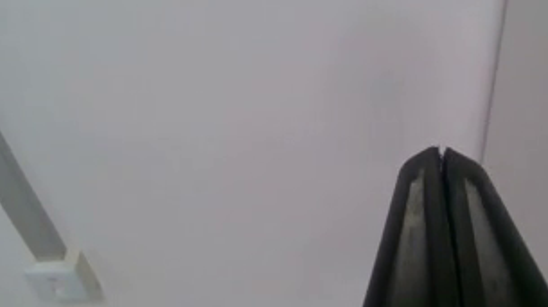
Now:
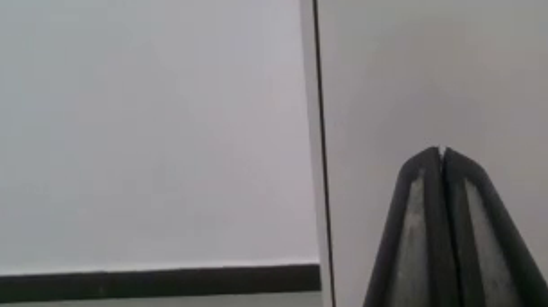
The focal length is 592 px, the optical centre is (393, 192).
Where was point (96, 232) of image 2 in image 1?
[229, 306]
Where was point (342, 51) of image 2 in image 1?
out of view
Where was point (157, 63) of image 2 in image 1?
[320, 154]
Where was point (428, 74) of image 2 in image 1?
out of view
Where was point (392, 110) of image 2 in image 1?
out of view
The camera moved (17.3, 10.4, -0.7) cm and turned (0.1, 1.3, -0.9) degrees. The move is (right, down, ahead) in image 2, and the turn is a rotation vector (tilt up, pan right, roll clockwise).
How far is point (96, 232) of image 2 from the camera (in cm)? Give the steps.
Match in image 1: (229, 306)
Lens distortion: small
With the camera's turn undone = (229, 306) rotated by (-0.1, -1.3, 0.9) degrees = (213, 305)
Disparity in x = 213 - 96 = 117 px
Pixels from centre = 213 - 393 = -180 px
Depth = (focal length · move right - pixels from centre · move ahead) / disparity = (592 · 17.3 - (-180) · (-0.7)) / 117 = (10241.6 - 126) / 117 = 10115.6 / 117 = 86.5 cm
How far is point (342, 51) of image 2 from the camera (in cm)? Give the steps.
Match in image 1: out of view, so can't triangulate
Depth by eye ≈ 37.6 cm
